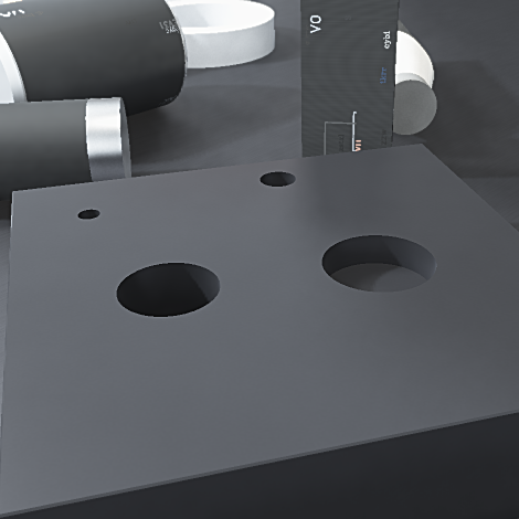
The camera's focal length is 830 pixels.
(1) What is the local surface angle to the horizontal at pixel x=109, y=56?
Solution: 75°.
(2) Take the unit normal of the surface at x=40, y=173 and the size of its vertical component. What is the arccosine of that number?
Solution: 83°.
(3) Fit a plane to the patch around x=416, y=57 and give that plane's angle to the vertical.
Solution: 50°.
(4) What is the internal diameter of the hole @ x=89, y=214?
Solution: 0.008 metres.
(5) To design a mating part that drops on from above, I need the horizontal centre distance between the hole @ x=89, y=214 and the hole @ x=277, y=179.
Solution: 0.073 metres.
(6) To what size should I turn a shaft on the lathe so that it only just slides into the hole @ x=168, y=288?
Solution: 0.031 metres.
